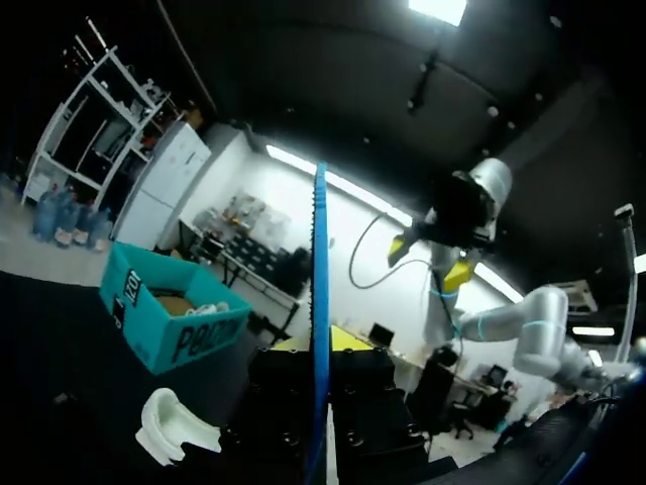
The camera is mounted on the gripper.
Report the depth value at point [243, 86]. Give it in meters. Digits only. 2.69
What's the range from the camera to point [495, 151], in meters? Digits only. 1.49
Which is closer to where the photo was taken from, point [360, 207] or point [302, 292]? point [302, 292]
